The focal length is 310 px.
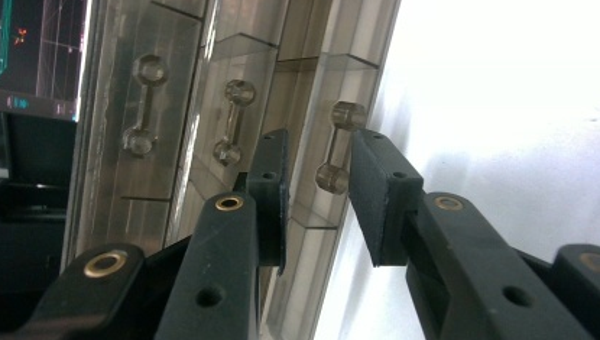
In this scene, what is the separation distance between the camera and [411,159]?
119 mm

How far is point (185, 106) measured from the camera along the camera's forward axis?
4.75 inches

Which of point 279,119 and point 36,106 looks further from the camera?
point 36,106

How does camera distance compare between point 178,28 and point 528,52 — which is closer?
point 528,52

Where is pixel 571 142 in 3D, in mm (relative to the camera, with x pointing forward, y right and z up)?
(79, 69, 7)

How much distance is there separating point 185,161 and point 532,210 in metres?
0.118

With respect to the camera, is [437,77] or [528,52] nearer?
[528,52]

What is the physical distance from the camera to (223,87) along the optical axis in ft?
0.416

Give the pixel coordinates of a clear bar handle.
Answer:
(340,146)

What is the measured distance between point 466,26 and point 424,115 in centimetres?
3.2

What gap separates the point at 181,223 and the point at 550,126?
0.415ft

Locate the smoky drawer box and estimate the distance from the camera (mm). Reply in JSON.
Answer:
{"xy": [208, 104], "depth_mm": 125}

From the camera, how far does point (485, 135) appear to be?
3.83 inches

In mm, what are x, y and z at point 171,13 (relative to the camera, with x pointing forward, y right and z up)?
(111, -46, 56)

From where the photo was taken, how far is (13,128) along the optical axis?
4.371 ft

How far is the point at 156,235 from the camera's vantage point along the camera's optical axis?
129 mm

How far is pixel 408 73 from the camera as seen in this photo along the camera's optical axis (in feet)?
0.408

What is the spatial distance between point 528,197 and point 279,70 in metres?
0.101

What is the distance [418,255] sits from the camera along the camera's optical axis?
66mm
